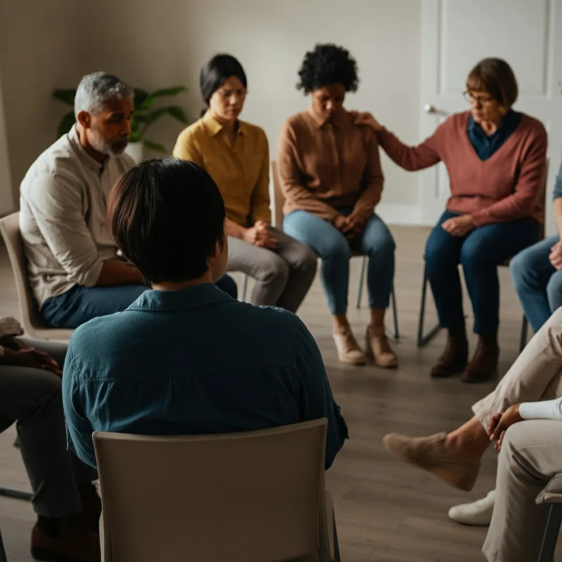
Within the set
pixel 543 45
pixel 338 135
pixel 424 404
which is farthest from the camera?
pixel 543 45

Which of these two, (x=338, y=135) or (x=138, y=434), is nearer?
(x=138, y=434)

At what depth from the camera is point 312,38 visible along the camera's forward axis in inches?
233

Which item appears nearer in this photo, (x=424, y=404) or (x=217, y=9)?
(x=424, y=404)

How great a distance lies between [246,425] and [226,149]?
89.8 inches

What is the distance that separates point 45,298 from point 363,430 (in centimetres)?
117

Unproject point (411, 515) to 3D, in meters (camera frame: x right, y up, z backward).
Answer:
(0.37, -0.67, -2.37)

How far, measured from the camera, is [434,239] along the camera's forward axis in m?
3.48

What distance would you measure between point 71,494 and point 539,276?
1894mm

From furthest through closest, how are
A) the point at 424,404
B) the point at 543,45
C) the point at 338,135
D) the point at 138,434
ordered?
the point at 543,45 > the point at 338,135 > the point at 424,404 > the point at 138,434

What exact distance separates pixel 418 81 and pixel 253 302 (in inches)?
119

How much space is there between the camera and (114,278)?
2759 mm

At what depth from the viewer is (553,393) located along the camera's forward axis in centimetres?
207

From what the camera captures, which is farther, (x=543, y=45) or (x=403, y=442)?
(x=543, y=45)

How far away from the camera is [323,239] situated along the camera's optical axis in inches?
138

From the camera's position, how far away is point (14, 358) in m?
2.17

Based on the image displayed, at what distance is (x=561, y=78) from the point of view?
5175 millimetres

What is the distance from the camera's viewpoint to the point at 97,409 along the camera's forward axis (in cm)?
136

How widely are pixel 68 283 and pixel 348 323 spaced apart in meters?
1.34

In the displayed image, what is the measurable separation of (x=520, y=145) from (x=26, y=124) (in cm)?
395

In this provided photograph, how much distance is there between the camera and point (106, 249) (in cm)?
286

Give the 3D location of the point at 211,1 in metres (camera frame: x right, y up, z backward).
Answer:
(-0.51, 2.05, -6.13)

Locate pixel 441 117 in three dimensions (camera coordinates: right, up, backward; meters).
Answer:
(1.08, 1.10, -5.62)
